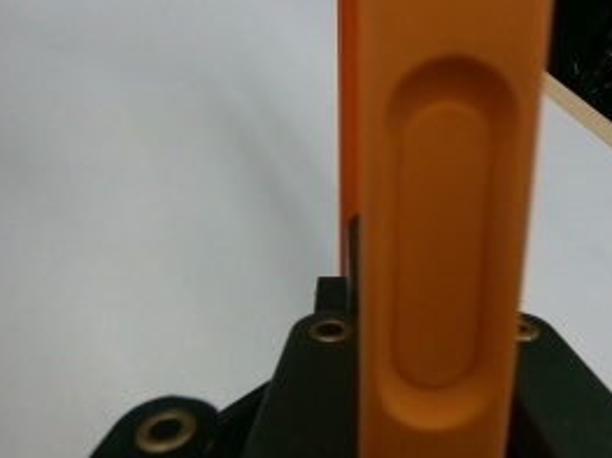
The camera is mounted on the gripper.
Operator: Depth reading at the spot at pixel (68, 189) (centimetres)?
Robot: 24.5
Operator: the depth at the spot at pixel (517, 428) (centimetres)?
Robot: 5.9
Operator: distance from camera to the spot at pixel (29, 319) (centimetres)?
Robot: 19.7
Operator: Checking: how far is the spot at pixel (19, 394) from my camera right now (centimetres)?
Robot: 17.8
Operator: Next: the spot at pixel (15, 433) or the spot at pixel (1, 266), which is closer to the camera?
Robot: spot at pixel (15, 433)
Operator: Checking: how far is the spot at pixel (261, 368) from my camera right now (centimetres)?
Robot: 20.2
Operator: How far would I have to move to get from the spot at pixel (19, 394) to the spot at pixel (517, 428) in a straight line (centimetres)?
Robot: 17.2
